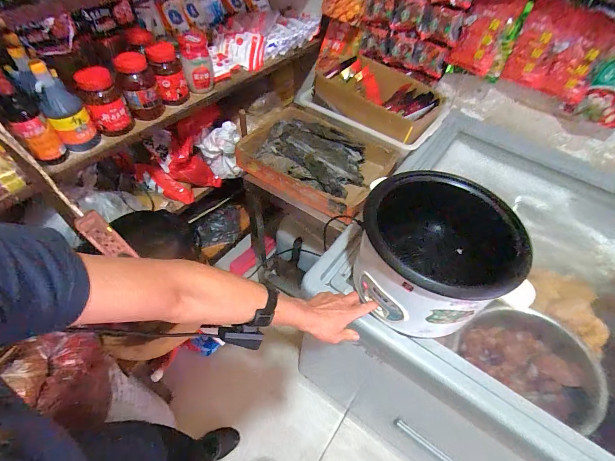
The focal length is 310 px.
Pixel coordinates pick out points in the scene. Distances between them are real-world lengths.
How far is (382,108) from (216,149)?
0.634 m

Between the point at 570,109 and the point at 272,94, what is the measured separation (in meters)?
1.060

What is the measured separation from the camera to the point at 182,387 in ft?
4.206

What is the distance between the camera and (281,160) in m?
0.966

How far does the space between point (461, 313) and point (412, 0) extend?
983 mm

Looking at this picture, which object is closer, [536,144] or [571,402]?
[571,402]

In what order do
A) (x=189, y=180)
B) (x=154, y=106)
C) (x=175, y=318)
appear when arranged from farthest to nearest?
(x=189, y=180) → (x=154, y=106) → (x=175, y=318)

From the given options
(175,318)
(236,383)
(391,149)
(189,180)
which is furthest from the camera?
(236,383)

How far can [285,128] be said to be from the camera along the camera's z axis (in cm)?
111.8

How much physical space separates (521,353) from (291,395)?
84.7 cm

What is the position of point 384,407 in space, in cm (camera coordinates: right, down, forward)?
(29.9, 68.9, 121.9)

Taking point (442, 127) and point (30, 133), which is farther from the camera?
point (442, 127)

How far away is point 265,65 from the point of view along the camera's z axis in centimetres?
115.6

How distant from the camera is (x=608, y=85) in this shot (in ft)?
2.853

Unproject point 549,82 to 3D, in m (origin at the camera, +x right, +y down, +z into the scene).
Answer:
(0.733, -0.449, 0.949)

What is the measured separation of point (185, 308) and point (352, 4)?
3.736 feet

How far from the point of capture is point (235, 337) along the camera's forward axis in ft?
1.621

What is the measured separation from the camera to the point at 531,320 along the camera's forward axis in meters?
0.869

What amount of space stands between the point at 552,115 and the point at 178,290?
1.214 m

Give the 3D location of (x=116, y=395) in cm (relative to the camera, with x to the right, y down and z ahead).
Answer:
(-53.1, 45.9, 87.0)

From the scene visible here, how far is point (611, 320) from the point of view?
1.009 meters

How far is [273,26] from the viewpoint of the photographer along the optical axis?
117.5 cm

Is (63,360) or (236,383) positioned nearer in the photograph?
(63,360)
